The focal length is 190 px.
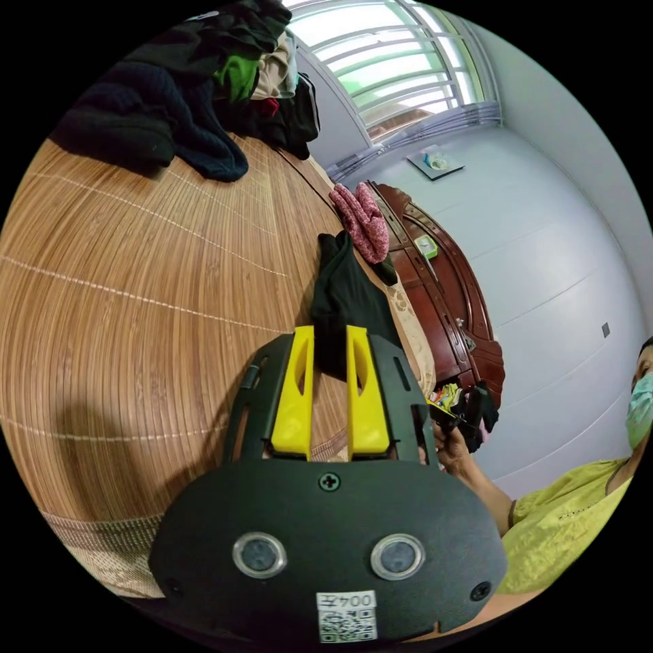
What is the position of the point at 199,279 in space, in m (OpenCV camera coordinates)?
(-0.115, -0.048, 0.146)

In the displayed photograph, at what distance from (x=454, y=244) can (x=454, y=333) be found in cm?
99.1

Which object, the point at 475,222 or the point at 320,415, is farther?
the point at 475,222

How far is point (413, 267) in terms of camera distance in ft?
5.252

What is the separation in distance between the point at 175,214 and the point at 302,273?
216mm

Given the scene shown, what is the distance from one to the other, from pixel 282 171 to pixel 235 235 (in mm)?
489

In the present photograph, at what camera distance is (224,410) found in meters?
0.122

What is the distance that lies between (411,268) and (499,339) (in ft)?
3.548

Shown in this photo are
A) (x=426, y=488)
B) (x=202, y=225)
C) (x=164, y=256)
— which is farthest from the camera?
(x=202, y=225)

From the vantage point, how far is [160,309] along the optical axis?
4.20 inches

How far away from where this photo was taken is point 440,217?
1777mm

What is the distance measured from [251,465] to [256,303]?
17.3cm

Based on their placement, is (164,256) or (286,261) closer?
(164,256)

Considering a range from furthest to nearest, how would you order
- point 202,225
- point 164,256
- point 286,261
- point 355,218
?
point 355,218 > point 286,261 > point 202,225 > point 164,256

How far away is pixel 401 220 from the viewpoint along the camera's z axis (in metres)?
1.902

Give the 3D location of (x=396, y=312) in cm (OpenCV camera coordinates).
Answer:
(50.5, -15.3, 135.6)

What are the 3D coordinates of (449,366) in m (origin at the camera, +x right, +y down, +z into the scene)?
(0.936, 0.258, 1.292)

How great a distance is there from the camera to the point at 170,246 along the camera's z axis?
0.413 ft

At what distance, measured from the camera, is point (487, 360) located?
4.273 ft

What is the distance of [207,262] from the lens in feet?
0.519

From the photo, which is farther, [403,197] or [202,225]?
[403,197]

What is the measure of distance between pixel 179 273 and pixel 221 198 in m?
0.160

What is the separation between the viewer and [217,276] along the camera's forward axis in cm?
16.4
